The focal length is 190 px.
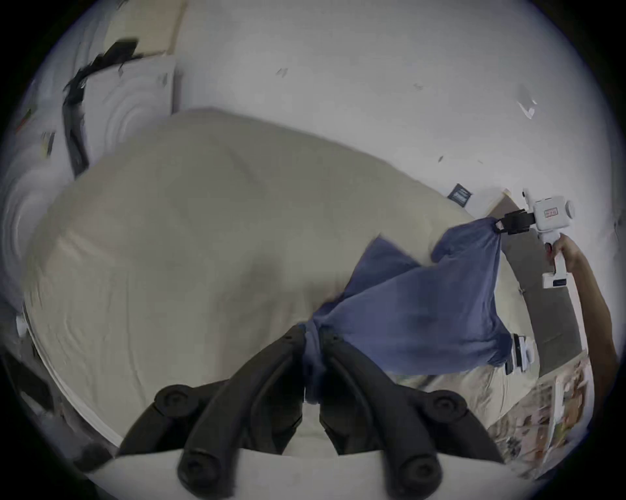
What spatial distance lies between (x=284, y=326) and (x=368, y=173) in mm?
642

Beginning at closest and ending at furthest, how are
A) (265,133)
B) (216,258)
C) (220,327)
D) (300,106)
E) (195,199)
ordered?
(220,327) < (216,258) < (195,199) < (265,133) < (300,106)

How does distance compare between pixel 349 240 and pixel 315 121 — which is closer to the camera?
pixel 349 240

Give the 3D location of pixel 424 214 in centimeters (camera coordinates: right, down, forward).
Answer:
(41.8, -13.6, 60.9)

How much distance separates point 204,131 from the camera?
0.502 meters

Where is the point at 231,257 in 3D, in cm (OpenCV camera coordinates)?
(-12.8, 1.1, 26.9)

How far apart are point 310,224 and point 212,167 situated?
0.949 feet

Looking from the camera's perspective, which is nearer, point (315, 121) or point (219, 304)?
point (219, 304)

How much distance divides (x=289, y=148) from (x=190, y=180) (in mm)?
368

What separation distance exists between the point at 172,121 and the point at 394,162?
114.0 centimetres

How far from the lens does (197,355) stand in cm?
17.6

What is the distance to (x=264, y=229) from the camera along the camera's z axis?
1.055 feet

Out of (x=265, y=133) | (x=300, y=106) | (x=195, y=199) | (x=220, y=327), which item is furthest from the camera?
(x=300, y=106)

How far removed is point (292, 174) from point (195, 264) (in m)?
0.340

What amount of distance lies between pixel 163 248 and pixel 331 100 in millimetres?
933

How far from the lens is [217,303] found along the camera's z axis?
22.4 cm

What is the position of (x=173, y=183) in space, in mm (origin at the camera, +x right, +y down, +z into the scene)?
(-311, -151, 317)

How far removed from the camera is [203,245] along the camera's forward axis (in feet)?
0.865

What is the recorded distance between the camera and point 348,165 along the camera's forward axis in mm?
651

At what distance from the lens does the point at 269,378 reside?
0.061 metres

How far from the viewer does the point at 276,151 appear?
531 mm

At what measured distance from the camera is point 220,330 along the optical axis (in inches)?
8.08

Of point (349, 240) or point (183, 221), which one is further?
point (349, 240)
